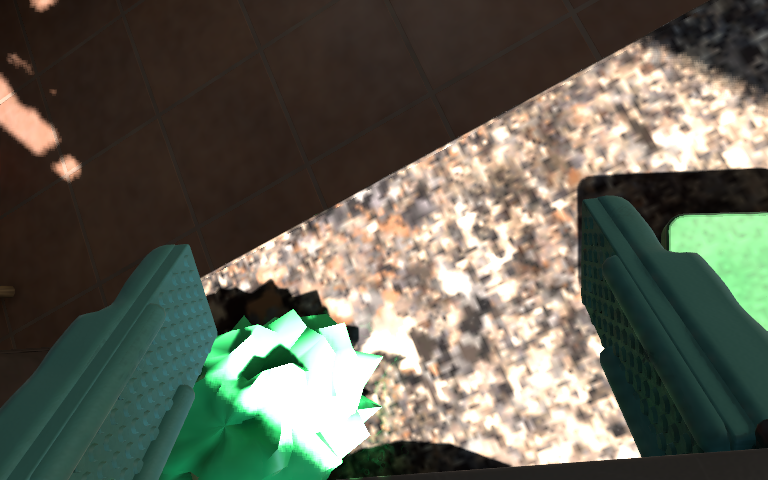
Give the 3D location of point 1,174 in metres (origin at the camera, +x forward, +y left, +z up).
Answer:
(1.807, 1.133, 0.194)

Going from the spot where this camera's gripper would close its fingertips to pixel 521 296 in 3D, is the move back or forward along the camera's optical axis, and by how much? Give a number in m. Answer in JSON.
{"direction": "forward", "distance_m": 0.184}

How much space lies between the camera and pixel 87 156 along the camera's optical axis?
1.700 metres

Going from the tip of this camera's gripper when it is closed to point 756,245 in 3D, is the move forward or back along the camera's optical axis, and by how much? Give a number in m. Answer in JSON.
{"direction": "forward", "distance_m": 0.120}

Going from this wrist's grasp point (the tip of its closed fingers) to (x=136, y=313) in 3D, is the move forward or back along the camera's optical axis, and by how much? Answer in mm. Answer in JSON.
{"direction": "back", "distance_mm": 29}

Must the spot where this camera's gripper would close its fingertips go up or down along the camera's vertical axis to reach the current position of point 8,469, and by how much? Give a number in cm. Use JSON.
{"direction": "down", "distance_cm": 2.5}

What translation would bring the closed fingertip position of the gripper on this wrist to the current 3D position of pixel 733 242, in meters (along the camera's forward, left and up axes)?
(0.123, -0.158, 0.007)

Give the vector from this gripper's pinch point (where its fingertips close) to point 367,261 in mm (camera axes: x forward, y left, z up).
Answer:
(217, 11, -5)

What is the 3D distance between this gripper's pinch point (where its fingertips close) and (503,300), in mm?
200

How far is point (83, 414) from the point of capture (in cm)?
9.9

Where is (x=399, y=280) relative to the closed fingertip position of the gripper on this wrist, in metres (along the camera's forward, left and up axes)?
(0.209, -0.008, -0.016)

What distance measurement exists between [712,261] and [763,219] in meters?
0.028

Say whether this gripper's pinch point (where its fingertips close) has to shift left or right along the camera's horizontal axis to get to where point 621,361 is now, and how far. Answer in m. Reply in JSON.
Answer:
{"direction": "right", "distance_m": 0.047}

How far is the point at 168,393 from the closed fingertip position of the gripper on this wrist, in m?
0.058

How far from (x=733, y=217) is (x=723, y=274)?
26 mm

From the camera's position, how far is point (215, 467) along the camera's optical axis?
1.126 feet

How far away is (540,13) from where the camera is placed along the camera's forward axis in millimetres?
1308

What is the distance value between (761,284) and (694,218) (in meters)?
0.040

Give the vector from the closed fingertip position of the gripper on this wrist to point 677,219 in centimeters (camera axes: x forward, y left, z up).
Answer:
(13.2, -13.7, 1.7)

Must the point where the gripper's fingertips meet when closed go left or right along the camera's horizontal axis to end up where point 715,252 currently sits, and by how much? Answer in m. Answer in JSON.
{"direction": "right", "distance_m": 0.151}
